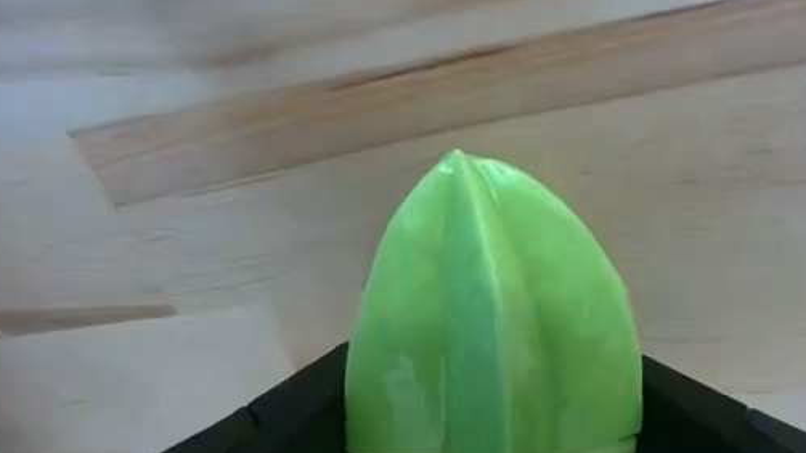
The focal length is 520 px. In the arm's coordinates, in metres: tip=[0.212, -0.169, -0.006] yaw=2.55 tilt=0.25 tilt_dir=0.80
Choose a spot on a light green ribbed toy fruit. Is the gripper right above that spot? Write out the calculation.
Light green ribbed toy fruit: at (493, 370)
Spot straight below the gripper: (490, 368)
Offset right in the picture ≈ -0.001 m
Offset up in the picture ≈ 0.023 m
Picture right, in the arm's axes = (cos(yaw), sin(yaw)) = (cos(2.55), sin(2.55)) = (-0.830, 0.558)
Picture up, in the arm's axes = (-sin(yaw), cos(yaw)) = (-0.558, -0.830)
Move = offset right × picture right + offset up × picture up = -0.001 × (-0.830, 0.558) + 0.023 × (-0.558, -0.830) = (-0.012, -0.020) m
Target = tip + move = (0.212, -0.169) + (-0.012, -0.020) = (0.200, -0.189) m
Distance to move = √((-0.012)² + (-0.020)²) = 0.023 m
Lined up (within 0.02 m)? 0.023 ≥ 0.02, so no
